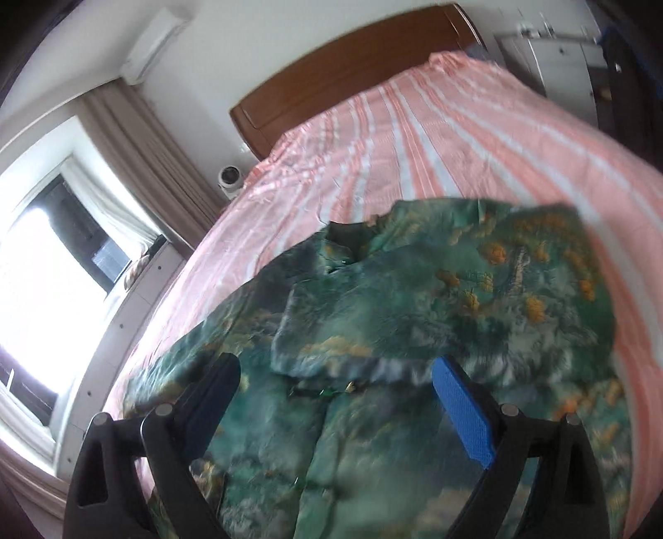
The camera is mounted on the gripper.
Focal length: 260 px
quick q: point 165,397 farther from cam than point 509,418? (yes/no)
Yes.
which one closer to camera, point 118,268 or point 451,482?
Point 451,482 sits closer.
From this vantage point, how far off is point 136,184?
It's roughly 155 centimetres from the lens.
